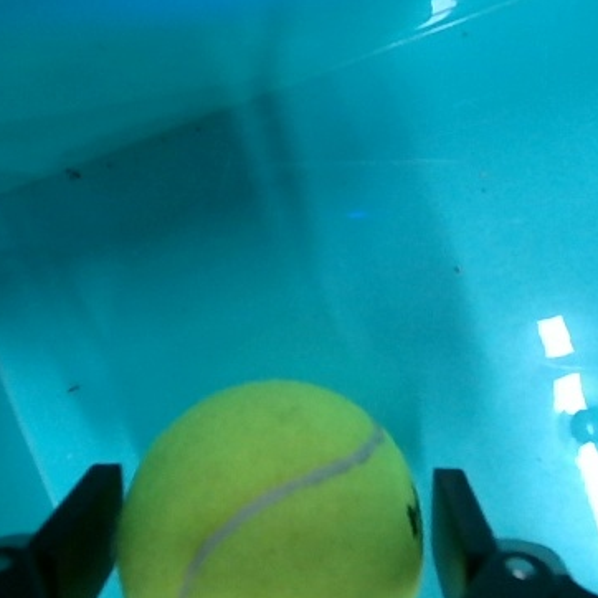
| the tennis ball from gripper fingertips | 0.051 m. |
